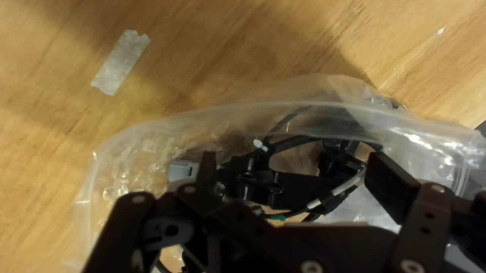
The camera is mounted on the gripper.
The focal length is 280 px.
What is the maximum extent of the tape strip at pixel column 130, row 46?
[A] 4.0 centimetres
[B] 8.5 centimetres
[A]
